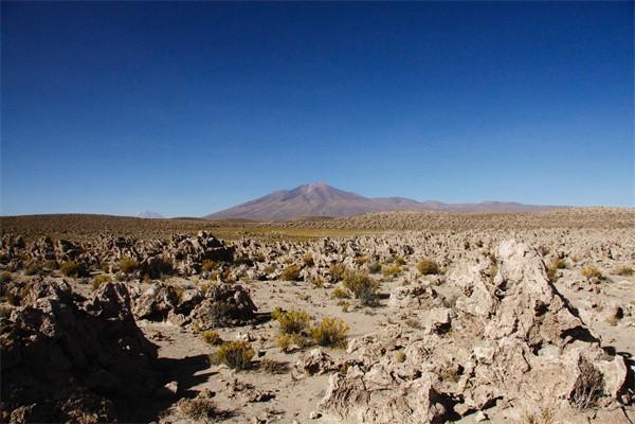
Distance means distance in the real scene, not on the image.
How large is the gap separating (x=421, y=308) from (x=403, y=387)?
7727 mm

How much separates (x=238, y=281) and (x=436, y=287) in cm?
915

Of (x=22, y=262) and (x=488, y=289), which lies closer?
(x=488, y=289)

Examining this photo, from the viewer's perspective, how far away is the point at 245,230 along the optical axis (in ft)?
251

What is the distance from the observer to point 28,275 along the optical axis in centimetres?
2047

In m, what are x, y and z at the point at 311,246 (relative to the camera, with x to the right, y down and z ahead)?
(-0.48, 2.86, 33.22)

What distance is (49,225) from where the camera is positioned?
235 ft

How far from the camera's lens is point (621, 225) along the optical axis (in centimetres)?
5456

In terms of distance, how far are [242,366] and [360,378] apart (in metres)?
3.09

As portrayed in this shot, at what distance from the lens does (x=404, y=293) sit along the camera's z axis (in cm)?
1408

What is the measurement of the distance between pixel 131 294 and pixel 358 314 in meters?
7.82

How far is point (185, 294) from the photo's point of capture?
1272 cm

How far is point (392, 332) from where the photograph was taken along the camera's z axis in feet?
30.0

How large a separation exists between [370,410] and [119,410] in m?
4.13

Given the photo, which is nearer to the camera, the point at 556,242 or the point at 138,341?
the point at 138,341

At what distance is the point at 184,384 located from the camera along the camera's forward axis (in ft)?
26.3

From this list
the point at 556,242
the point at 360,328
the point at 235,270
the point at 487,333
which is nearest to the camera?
the point at 487,333

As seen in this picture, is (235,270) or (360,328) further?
(235,270)

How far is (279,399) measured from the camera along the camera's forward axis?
287 inches

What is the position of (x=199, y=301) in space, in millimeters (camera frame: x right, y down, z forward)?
(-3741, 2835, 12656)

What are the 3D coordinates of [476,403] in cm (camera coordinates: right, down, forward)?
(246, 295, 616)

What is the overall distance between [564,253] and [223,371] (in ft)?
73.1

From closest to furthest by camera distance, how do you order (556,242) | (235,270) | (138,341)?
(138,341) < (235,270) < (556,242)
